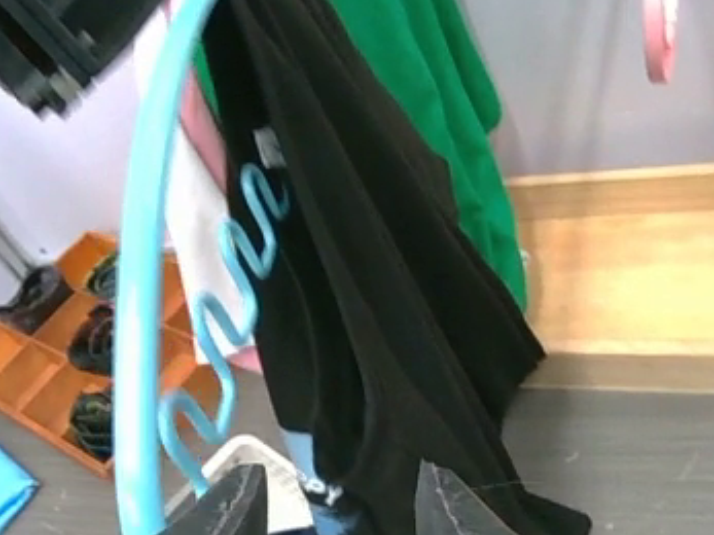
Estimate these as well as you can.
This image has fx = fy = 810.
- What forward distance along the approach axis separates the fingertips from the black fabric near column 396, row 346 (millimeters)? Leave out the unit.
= 185
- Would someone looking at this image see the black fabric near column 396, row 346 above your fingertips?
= yes
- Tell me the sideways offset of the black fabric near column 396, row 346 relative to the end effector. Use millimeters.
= right: 24
